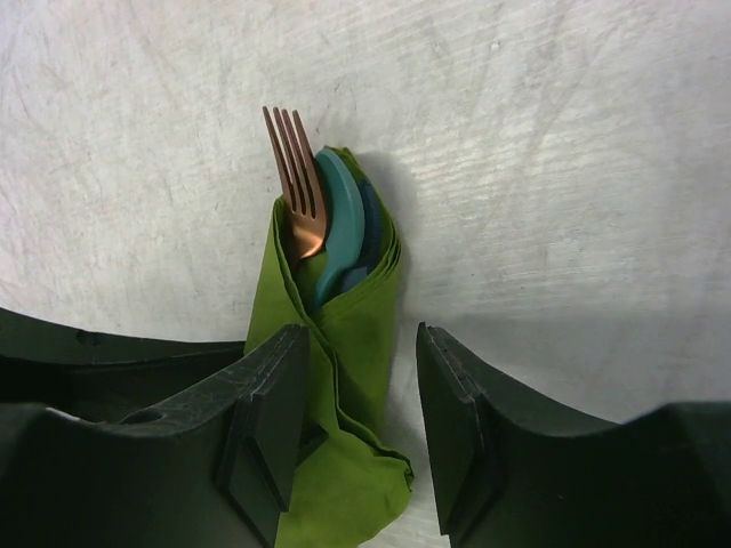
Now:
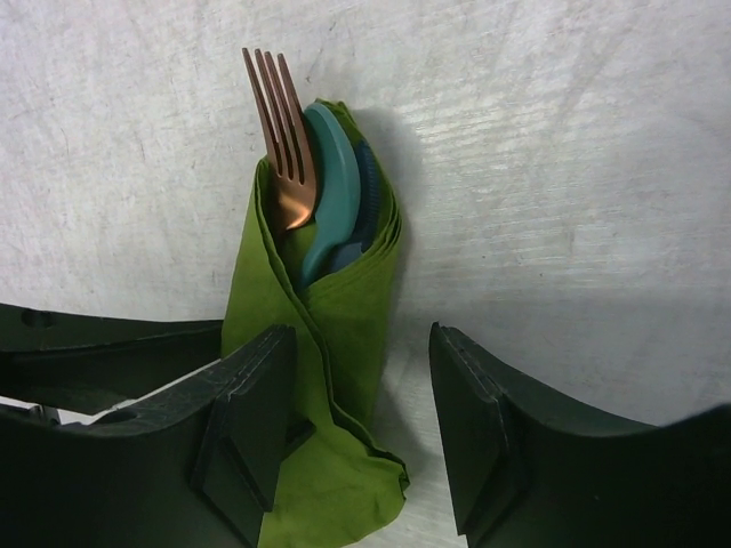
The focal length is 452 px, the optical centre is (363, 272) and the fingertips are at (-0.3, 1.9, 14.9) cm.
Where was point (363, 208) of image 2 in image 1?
[367, 236]
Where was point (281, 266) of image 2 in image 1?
[295, 290]
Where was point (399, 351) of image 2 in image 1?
[402, 363]
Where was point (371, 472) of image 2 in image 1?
[380, 471]
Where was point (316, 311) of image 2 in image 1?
[327, 328]
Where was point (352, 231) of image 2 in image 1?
[358, 256]
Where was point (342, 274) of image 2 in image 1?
[350, 294]
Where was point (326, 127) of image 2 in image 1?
[334, 169]
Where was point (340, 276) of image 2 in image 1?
[349, 296]
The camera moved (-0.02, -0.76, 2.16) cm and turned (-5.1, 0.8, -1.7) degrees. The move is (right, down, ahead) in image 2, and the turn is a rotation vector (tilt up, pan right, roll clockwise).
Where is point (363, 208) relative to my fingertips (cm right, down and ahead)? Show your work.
Same point in image 1: (367, 236)
Lens distortion: small
With the camera's turn undone = (367, 236) rotated by (5.1, -0.8, 1.7) degrees = (362, 195)
Disparity in y = 195 − 208 = -13 px
Pixels from centre = 195 − 272 = -77 px
Depth = (focal length × move down − pixels from centre × move ahead) ÷ disparity = (452 × (-0.76) − (-77) × 2.16) ÷ (-13) = (-343.52 − (-166.32)) ÷ (-13) = -177.2 ÷ (-13) = 13.6 cm
Right of the camera = (x − centre x) × depth ÷ focal length = (363 − 363) × 13.6 ÷ 452 = 0.0 cm
Down from the camera = (y − centre y) × depth ÷ focal length = (208 − 272) × 13.6 ÷ 452 = -1.9 cm
Offset = (right, down, depth) − fingertips = (0.0, -1.9, 13.6) − (-0.3, 1.9, 14.9) = (0.3, -3.8, -1.3) cm
Between the fingers? no
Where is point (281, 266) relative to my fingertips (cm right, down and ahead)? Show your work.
Same point in image 1: (295, 290)
Lens distortion: small
With the camera's turn undone = (295, 290) rotated by (5.1, -0.8, 1.7) degrees = (289, 248)
Disparity in y = 248 − 266 = -18 px
Pixels from centre = 248 − 272 = -24 px
Depth = (focal length × move down − pixels from centre × move ahead) ÷ disparity = (452 × (-0.76) − (-24) × 2.16) ÷ (-18) = (-343.52 − (-51.84)) ÷ (-18) = -291.68 ÷ (-18) = 16.2 cm
Right of the camera = (x − centre x) × depth ÷ focal length = (281 − 363) × 16.2 ÷ 452 = -2.9 cm
Down from the camera = (y − centre y) × depth ÷ focal length = (266 − 272) × 16.2 ÷ 452 = -0.2 cm
Offset = (right, down, depth) − fingertips = (-2.9, -0.2, 16.2) − (-0.3, 1.9, 14.9) = (-2.6, -2.1, 1.3) cm
Between the fingers? no
